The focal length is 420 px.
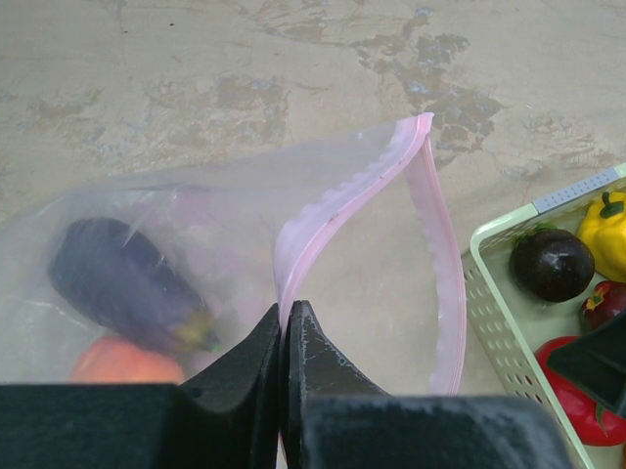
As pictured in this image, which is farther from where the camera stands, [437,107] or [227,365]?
[437,107]

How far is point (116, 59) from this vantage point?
17.12 inches

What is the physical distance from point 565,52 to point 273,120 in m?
0.34

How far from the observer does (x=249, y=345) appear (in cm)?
9.9

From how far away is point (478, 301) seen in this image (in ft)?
1.09

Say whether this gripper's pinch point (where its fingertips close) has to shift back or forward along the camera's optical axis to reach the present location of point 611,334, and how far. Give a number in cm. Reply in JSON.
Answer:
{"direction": "forward", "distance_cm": 11.0}

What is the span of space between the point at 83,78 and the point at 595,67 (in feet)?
1.81

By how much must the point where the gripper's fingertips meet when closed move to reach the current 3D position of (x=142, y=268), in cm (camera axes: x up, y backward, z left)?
(0.0, -16.3, 11.9)

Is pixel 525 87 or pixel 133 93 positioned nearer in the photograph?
pixel 133 93

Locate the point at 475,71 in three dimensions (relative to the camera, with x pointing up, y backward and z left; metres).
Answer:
(0.177, -0.454, -0.177)

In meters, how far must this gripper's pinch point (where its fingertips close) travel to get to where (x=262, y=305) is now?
0.23

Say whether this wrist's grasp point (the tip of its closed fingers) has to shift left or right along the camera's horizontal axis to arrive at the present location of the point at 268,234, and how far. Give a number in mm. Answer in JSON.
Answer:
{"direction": "left", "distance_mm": 34}

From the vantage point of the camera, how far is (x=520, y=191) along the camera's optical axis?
1.365ft

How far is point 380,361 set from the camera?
36.3cm

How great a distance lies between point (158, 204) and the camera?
39.3 centimetres

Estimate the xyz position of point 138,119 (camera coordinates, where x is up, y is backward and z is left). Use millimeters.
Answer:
(114, -417, 174)

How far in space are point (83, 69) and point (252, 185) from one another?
0.716 ft

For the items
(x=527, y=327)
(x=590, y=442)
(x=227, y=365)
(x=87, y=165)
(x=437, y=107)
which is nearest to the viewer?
(x=227, y=365)

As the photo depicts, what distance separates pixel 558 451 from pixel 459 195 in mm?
405

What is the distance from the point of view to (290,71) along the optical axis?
44.2cm

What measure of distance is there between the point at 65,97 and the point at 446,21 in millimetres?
415

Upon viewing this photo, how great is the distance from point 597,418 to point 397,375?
146mm

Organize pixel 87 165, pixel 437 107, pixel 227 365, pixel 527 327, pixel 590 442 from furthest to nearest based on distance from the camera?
1. pixel 437 107
2. pixel 87 165
3. pixel 527 327
4. pixel 590 442
5. pixel 227 365

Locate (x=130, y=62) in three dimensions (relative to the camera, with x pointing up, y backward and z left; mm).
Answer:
(179, -435, 189)

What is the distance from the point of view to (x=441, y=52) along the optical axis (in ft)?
1.51

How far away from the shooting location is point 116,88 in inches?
16.74

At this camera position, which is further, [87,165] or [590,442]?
[87,165]
